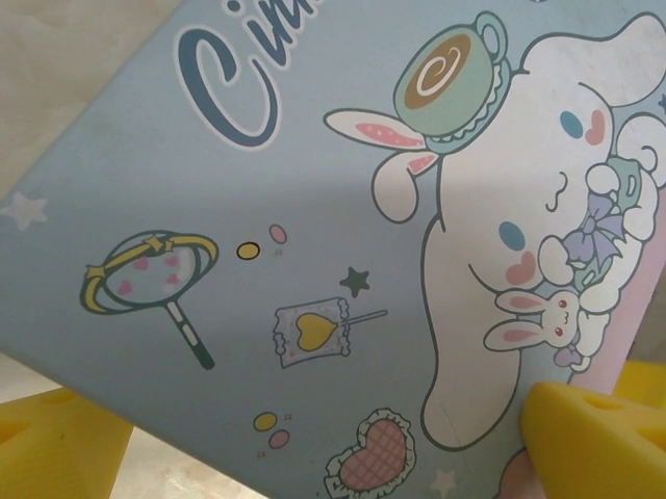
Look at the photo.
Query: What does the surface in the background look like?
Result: It is a pale, beige surface with a slightly marbled look.
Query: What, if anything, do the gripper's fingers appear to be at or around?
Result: The yellow fingers are at the edges of a light blue, flat item with cartoon printing.
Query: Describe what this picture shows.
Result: A light blue box or board printed with a white, long-eared cartoon character wearing a teacup on its head, along with sweets, stars and a heart, is seen close up between yellow gripper fingers.
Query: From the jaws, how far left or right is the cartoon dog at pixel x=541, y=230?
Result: right by 49 millimetres
